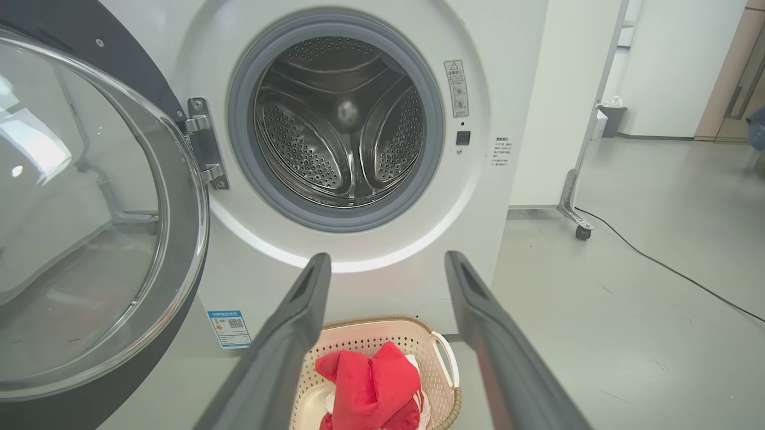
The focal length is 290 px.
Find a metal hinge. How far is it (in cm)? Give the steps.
Location: (200, 132)
Opposite edges: (191, 98), (214, 189)
Span in the image = √((214 - 191)² + (189 - 98)²) = 94 px
Physical span ≈ 13.5 cm
Distance = focal length · physical span / span in the image = 290 · 13.5 / 94 = 41.6 cm
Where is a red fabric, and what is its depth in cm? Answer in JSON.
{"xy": [375, 381], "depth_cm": 44.8}
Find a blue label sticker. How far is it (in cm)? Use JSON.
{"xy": [227, 320], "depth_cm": 58.3}
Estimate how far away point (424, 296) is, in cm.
62.6
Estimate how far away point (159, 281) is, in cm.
32.9
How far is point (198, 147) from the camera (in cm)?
43.5
